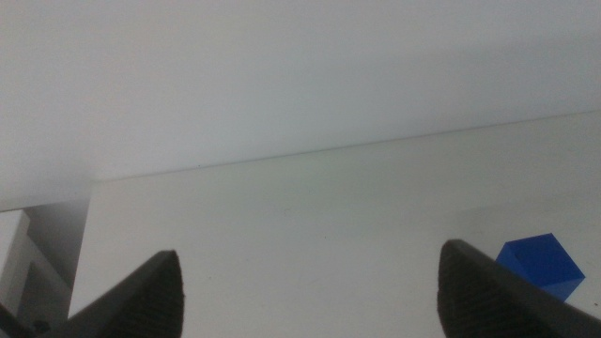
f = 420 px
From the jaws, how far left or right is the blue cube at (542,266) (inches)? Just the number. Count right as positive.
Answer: 8.1
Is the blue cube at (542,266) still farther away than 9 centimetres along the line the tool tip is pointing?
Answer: Yes.
